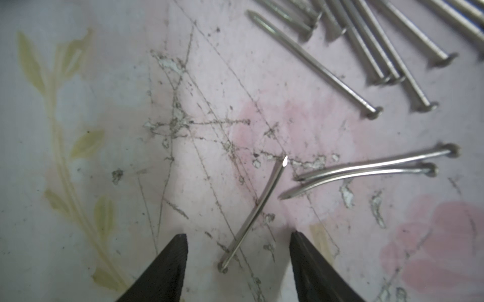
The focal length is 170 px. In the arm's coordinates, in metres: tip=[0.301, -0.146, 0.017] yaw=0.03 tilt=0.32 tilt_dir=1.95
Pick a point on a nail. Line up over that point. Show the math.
Nail: pixel (373, 112)
Where the gripper would land: (239, 237)
Gap right in the picture ~ 0.066 m
Gap up in the picture ~ 0.066 m
Picture right, in the arm's axes = (cos(yaw), sin(yaw)) = (cos(0.03), sin(0.03)) = (1.000, 0.030)
Picture up, in the arm's axes = (-sin(yaw), cos(yaw)) = (-0.030, 1.000)
Move = gap right * picture right + gap up * picture up = 0.066 * (1.000, 0.030) + 0.066 * (-0.030, 1.000) = (0.064, 0.068) m
Goal = tip + move = (0.301, -0.146) + (0.064, 0.068) = (0.365, -0.078) m
Distance to move = sqrt(0.064**2 + 0.068**2) = 0.093 m
Lined up already (within 0.02 m)? 0.093 >= 0.02, so no
